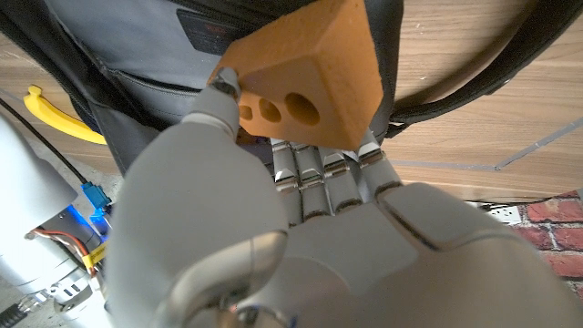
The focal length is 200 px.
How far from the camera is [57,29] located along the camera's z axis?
0.170 metres

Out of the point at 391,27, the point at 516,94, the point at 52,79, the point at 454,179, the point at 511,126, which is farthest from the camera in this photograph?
the point at 454,179

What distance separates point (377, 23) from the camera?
0.449 feet

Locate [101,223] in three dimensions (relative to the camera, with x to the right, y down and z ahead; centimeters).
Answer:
(-18.8, 5.1, 20.6)

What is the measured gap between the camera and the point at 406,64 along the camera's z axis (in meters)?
0.250

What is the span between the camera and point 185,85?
0.756ft

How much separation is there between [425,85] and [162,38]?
0.309 m

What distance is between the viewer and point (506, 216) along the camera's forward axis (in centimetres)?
57.8

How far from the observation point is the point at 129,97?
265 millimetres

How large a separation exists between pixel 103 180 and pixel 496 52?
113.2 cm

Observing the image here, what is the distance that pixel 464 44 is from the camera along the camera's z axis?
0.221 m

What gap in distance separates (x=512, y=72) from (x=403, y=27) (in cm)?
10.6

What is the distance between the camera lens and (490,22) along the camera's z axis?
0.653 feet

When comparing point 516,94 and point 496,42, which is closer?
point 496,42

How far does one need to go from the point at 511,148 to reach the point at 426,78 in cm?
25.5

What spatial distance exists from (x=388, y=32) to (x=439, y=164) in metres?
0.403

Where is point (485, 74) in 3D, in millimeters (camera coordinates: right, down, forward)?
(211, -93, 215)

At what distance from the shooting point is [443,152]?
0.401 meters

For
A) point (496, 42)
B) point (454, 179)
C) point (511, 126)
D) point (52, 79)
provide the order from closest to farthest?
point (496, 42), point (511, 126), point (52, 79), point (454, 179)

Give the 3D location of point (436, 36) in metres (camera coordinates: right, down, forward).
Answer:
(0.161, -0.130, 0.218)

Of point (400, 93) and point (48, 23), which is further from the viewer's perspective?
point (400, 93)

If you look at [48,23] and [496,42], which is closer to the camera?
[48,23]

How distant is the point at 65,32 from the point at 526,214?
995 millimetres
